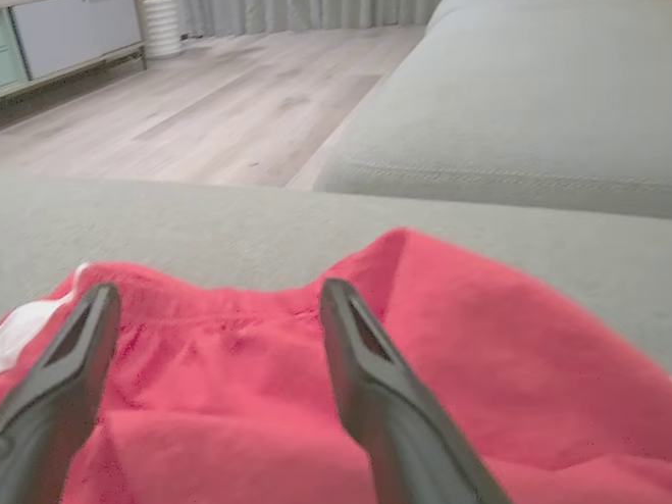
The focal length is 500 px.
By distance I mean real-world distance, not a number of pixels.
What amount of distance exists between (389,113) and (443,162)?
13.7cm

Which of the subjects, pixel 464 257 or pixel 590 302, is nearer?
pixel 464 257

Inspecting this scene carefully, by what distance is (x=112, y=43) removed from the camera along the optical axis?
2.540m

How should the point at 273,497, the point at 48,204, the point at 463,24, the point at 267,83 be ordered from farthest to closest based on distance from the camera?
the point at 267,83 > the point at 463,24 > the point at 48,204 > the point at 273,497

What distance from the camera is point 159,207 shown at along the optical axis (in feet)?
1.256

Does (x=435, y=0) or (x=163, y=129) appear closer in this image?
(x=163, y=129)

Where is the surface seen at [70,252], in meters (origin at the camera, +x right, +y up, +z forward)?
(-0.179, 0.000, 0.315)

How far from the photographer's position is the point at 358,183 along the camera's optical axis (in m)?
0.568

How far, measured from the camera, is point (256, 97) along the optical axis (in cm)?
210.9

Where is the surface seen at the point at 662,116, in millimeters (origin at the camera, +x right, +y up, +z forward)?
(308, 130, 563)

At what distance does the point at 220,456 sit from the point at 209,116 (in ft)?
6.340

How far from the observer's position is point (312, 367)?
0.175 metres

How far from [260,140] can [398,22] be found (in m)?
2.214

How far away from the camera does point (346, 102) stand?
77.22 inches

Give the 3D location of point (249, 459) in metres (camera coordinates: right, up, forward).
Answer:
(-0.023, -0.055, 0.131)

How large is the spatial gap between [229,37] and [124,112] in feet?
6.320

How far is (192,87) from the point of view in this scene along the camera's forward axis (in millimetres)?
2369

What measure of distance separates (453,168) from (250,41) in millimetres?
3269

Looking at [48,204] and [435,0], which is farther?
[435,0]

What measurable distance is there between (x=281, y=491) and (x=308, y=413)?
0.126 feet

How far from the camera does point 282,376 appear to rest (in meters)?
0.174

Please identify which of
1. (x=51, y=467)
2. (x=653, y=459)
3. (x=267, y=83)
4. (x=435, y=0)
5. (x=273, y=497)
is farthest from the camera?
(x=435, y=0)

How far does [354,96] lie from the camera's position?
2.030 m
